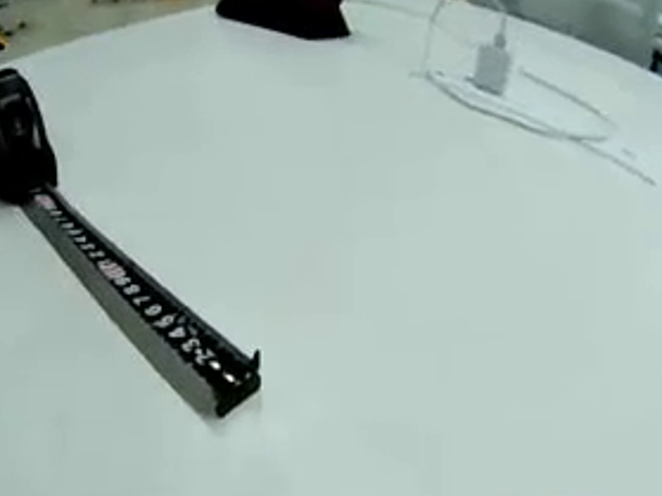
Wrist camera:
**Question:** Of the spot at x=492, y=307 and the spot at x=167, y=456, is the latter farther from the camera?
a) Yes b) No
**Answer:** b

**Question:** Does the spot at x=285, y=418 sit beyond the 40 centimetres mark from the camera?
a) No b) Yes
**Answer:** a

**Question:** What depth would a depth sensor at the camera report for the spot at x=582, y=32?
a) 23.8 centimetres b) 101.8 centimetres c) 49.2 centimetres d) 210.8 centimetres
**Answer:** b

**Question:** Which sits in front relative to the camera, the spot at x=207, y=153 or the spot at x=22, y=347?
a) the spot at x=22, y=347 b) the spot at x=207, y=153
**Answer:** a

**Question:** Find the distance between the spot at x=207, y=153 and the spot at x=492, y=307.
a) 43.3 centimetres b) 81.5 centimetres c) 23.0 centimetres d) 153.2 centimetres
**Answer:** c

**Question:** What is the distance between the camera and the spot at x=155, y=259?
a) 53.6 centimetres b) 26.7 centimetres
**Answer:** b

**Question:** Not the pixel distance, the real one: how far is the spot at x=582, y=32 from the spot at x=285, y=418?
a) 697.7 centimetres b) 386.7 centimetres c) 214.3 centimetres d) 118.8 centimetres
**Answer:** d

